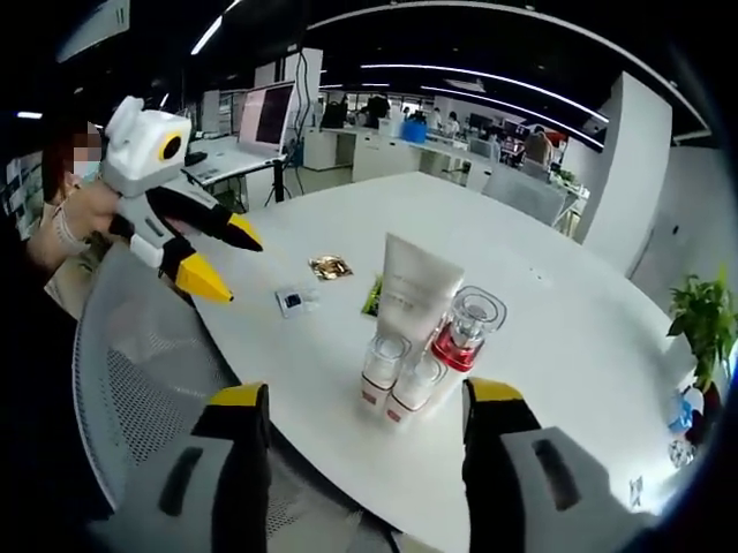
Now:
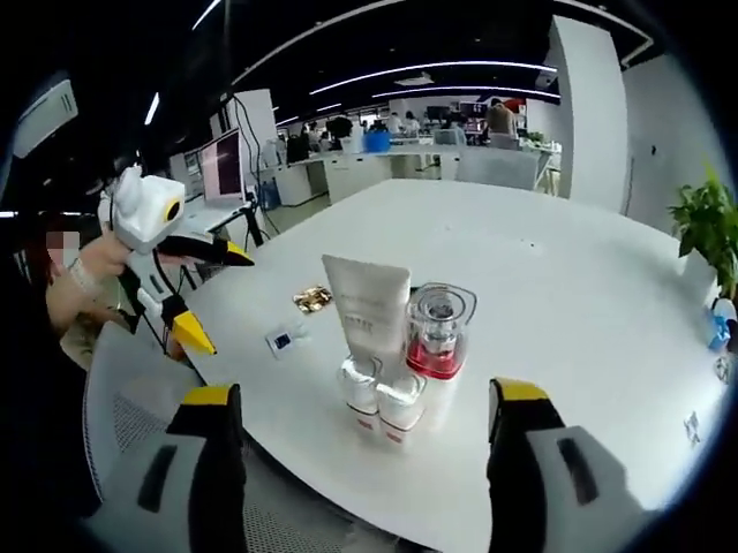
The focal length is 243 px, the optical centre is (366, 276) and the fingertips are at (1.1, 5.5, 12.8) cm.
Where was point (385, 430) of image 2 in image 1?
[389, 406]
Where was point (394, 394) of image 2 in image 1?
[416, 375]
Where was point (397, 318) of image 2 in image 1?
[437, 307]
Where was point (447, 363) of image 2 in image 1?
[466, 358]
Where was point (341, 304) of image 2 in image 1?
[389, 282]
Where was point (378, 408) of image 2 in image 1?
[394, 385]
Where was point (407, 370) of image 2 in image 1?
[430, 355]
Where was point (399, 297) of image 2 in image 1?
[447, 290]
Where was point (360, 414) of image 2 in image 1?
[371, 386]
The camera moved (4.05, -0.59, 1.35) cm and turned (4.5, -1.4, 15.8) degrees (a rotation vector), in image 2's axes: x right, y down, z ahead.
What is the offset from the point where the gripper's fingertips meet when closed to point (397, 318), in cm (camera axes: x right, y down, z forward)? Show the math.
Same point in image 1: (437, 307)
Lens distortion: small
Corrected for the turn = (437, 307) rotated by (-4.5, 1.4, -15.8) degrees = (453, 305)
Parallax in x = 453 - 397 = 56 px
Pixels from centre = 453 - 366 = 87 px
Depth = (focal length * move right - pixels from centre * move ahead) / parallax = (243 * 4.05 - 87 * 1.35) / 56 = (984.15 - 117.45) / 56 = 866.7 / 56 = 15.5 cm
Right of the camera = (x - centre x) * depth / focal length = (397 - 366) * 15.5 / 243 = 2.0 cm
Down from the camera = (y - centre y) * depth / focal length = (318 - 276) * 15.5 / 243 = 2.7 cm
From the fingertips = (right, down, depth) - fingertips = (2.0, 2.7, 15.5) - (1.1, 5.5, 12.8) = (0.9, -2.8, 2.7) cm
Is that point where the fingertips would close? no
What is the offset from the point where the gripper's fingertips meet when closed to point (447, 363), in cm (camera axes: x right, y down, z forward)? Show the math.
Same point in image 1: (466, 358)
Lens distortion: too large to triangulate
Estimated depth ~ 13.6 cm
Right of the camera ~ 5.0 cm
Down from the camera ~ 5.3 cm
From the fingertips = (right, down, depth) - fingertips = (5.0, 5.3, 13.6) - (1.1, 5.5, 12.8) = (3.9, -0.2, 0.8) cm
Is that point where the fingertips would close? maybe
